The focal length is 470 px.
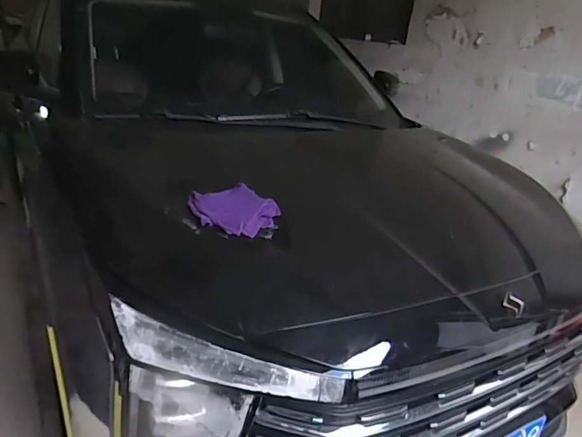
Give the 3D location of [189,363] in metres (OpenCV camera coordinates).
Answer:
(-0.189, 0.268, 0.865)

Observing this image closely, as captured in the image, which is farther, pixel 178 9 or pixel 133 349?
pixel 178 9

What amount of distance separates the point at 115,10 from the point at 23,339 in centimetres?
170.6

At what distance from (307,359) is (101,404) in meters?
0.454

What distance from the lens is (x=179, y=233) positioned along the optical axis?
3.312 ft

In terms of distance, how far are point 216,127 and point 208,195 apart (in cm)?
61.3

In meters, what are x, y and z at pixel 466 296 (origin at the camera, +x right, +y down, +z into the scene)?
(0.396, 0.177, 1.055)

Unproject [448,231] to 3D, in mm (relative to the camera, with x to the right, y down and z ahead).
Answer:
(396, 33, 1177)

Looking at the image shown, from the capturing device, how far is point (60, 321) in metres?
1.135

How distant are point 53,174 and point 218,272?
70.2cm

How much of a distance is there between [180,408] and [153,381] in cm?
7.4

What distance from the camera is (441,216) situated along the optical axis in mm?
1236

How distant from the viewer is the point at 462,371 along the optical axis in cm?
100.3

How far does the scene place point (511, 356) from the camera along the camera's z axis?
3.611ft

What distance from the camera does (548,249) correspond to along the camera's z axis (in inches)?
64.67

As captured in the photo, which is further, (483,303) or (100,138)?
(100,138)

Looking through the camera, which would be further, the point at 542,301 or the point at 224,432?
the point at 542,301

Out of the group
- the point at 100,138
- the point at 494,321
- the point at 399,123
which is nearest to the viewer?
the point at 494,321

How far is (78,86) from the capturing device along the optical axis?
67.99 inches

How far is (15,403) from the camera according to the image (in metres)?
1.897

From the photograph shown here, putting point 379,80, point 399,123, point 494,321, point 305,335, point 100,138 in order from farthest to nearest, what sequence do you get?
point 379,80
point 399,123
point 100,138
point 494,321
point 305,335

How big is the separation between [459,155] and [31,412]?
2258mm

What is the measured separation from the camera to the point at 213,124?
1659 mm
